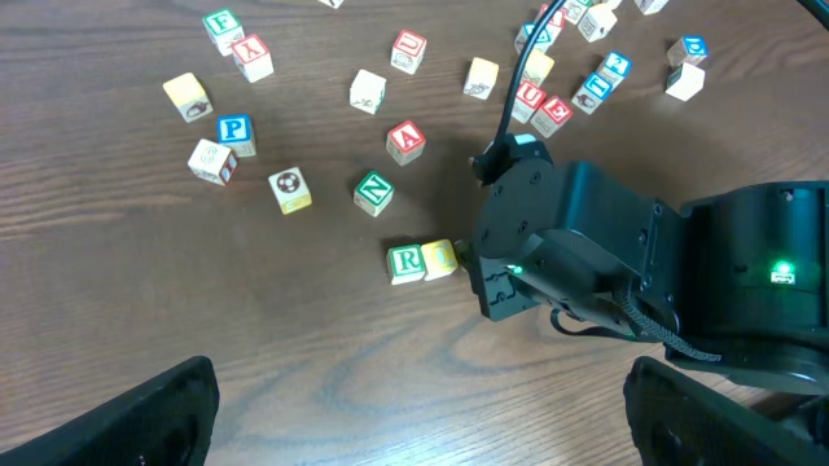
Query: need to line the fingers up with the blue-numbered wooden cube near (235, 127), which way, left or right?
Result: left
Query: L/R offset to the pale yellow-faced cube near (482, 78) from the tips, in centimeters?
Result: 7.3 cm right
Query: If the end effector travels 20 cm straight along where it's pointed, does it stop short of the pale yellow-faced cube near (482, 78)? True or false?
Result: true
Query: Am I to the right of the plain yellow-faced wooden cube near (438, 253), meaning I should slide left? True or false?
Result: false
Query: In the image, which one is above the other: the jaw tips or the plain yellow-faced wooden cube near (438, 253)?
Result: the plain yellow-faced wooden cube near (438, 253)
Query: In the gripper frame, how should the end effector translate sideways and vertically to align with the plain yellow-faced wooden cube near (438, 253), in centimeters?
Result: 2.0 cm right, 12.2 cm down
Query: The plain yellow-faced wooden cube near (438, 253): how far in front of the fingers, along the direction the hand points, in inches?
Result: about 11.1 in
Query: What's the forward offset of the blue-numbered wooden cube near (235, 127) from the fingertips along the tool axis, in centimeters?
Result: about 33.6 cm
